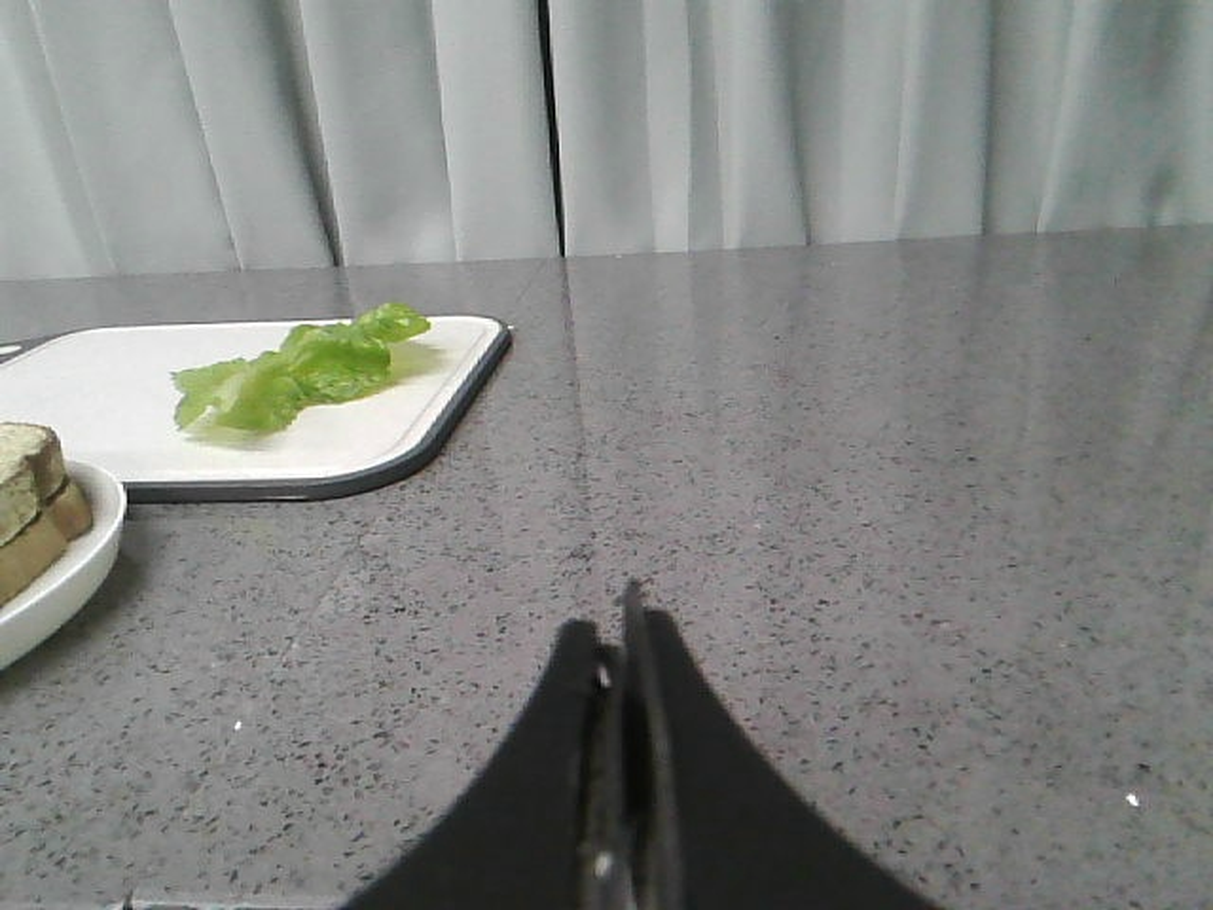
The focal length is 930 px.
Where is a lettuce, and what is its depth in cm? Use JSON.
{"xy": [326, 364], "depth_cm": 48.5}
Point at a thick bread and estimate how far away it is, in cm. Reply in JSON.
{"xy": [40, 545], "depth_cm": 33.9}
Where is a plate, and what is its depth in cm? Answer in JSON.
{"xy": [31, 617], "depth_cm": 29.0}
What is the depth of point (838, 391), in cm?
45.9
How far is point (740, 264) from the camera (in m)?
0.714
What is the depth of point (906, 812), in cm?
21.5
